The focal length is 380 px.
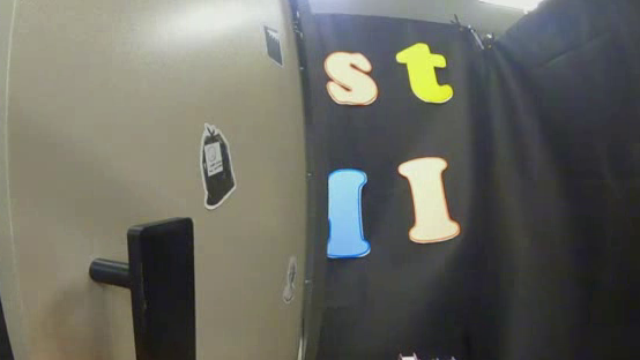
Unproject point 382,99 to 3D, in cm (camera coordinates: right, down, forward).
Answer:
(8.9, -11.7, 47.7)

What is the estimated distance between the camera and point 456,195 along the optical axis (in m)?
0.457

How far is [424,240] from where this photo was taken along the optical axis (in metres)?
0.449

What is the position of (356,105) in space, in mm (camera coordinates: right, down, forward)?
(52, -108, 474)

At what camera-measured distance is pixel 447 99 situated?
1.568 feet

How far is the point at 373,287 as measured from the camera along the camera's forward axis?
0.441 m

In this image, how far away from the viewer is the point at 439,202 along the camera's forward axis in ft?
1.495

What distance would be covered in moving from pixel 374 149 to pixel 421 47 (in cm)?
19.0

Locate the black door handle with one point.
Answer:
(163, 335)

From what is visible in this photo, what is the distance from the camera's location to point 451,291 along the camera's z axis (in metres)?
0.440

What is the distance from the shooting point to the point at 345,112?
0.472 metres

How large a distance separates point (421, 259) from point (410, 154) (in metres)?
0.145

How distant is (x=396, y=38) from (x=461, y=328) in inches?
17.27

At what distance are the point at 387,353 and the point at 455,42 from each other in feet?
1.594

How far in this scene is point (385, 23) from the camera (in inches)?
19.58
